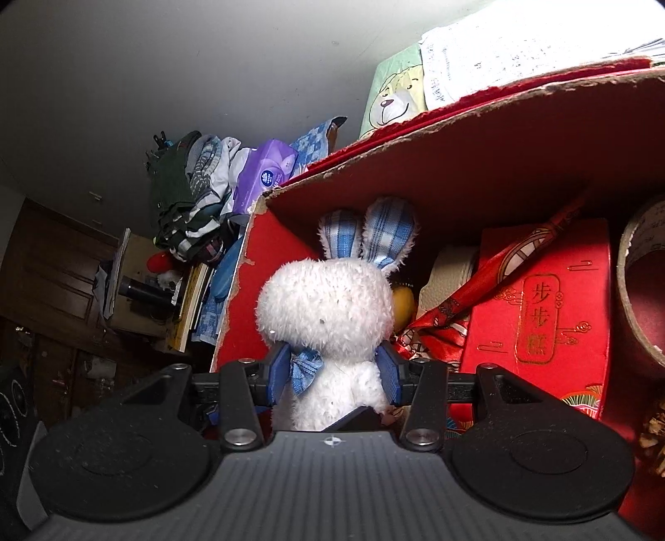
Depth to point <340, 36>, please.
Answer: 40.1 cm
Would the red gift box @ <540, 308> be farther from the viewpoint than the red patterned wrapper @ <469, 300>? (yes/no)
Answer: No
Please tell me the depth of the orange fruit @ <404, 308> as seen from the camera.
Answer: 19.7 cm
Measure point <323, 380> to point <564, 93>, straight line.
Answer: 14.2 cm
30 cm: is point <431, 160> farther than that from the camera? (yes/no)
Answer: No
